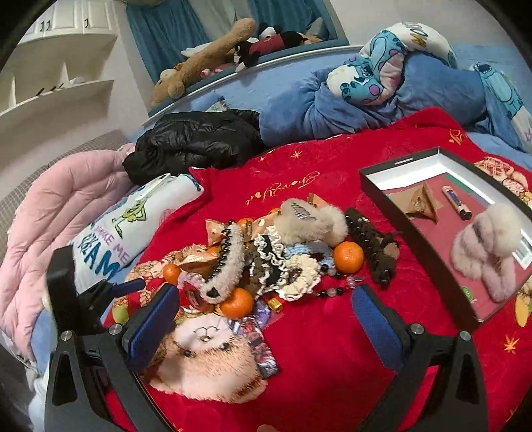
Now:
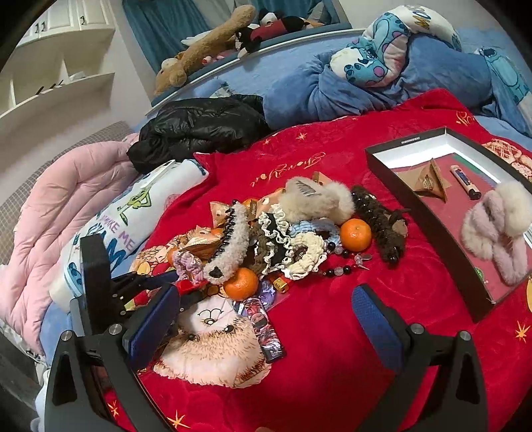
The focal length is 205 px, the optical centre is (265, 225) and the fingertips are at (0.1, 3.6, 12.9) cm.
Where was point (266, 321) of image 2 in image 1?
[261, 340]
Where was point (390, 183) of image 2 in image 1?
[383, 205]
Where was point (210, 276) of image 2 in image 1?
[207, 296]
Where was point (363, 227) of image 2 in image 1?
[356, 249]
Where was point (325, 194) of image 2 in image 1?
[319, 218]
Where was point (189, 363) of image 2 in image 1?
[186, 379]
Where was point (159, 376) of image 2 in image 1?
[156, 390]
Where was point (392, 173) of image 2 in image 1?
[384, 196]
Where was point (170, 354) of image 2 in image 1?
[166, 369]
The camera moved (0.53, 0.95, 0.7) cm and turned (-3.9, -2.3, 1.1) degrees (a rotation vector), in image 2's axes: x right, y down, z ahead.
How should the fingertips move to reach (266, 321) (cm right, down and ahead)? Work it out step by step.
In image 1: (261, 340)
Lens distortion: too large to triangulate
Estimated depth: about 18.7 cm
Right of the camera: about 0.1 cm
Down from the camera: about 9.5 cm
Offset = (right, down, depth) - fingertips = (0.1, 9.5, 18.7) - (0.1, 3.6, 12.9) = (0.0, 5.9, 5.8) cm
Is that point where the fingertips would close? no
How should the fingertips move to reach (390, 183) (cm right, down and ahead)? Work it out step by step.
In image 1: (383, 205)
Lens distortion: too large to triangulate
Estimated depth: about 24.8 cm
Right of the camera: about 17.9 cm
Down from the camera: about -6.0 cm
Offset = (right, down, depth) - fingertips = (17.9, -6.0, 24.8) - (0.1, 3.6, 12.9) = (17.8, -9.6, 11.9) cm
Is that point where the fingertips would close? no
